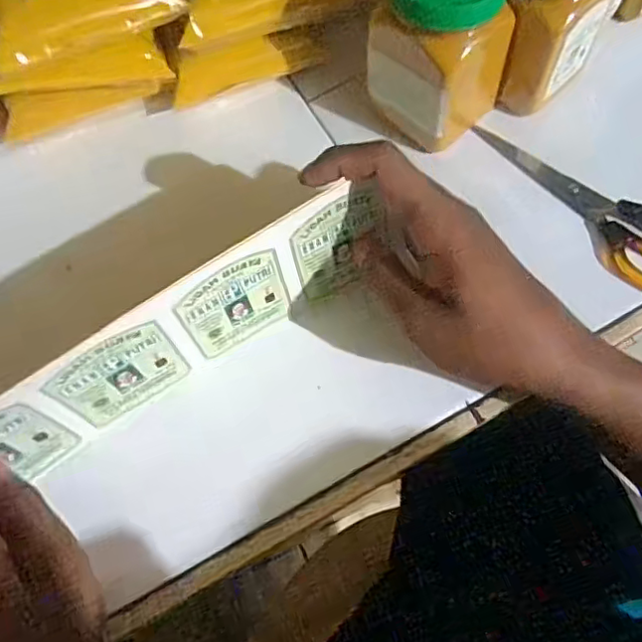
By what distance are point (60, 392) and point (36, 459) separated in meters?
0.05

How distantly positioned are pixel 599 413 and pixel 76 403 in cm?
24.4

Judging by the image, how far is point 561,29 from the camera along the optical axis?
1.082 ft

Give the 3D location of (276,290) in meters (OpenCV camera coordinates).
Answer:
(-0.022, -0.017, 0.315)

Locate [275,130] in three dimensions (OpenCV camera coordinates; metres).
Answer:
(-0.030, -0.131, 0.404)

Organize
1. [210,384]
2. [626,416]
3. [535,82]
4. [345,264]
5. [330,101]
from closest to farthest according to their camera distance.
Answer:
[626,416] → [345,264] → [535,82] → [330,101] → [210,384]

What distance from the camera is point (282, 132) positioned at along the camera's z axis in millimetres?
402

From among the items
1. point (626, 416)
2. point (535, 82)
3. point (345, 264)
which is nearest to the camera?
point (626, 416)

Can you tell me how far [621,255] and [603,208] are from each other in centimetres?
3.4

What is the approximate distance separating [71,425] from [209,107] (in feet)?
0.75

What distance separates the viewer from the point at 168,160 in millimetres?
382

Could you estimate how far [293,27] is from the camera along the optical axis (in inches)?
15.17

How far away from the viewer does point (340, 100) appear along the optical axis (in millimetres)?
399

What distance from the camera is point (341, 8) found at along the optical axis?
37.6 cm

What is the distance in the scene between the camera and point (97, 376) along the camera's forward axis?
28.3cm

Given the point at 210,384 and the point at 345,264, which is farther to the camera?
the point at 210,384

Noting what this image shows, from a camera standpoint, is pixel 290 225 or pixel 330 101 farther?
pixel 330 101

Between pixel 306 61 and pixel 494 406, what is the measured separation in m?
0.26

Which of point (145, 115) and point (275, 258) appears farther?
point (145, 115)

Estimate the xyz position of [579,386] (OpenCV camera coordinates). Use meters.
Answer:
(0.120, 0.030, 0.270)

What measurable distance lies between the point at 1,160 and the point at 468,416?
0.34 meters

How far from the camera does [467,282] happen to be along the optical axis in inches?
10.38

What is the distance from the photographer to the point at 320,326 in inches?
13.23
